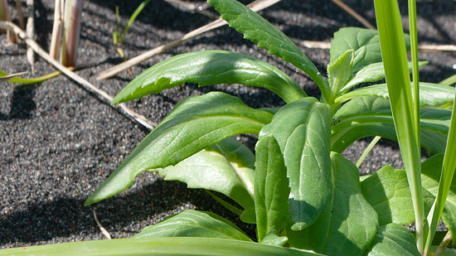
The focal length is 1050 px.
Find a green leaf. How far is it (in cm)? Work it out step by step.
Pixel: (211, 74)
Edge pixels: (119, 91), (288, 76)
Size in pixels = sqrt((288 - 119)^2 + (91 - 76)^2) = 170 px
Physical size: about 6.4 cm
Depth = focal length * physical size / size in pixels = 1050 * 6.4 / 170 = 39.5 cm
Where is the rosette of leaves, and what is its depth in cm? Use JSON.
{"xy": [300, 224], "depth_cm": 34.3}
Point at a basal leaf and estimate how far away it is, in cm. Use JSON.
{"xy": [438, 121], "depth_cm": 39.6}
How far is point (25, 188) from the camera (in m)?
0.44
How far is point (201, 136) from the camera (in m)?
0.38
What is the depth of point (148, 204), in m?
0.45
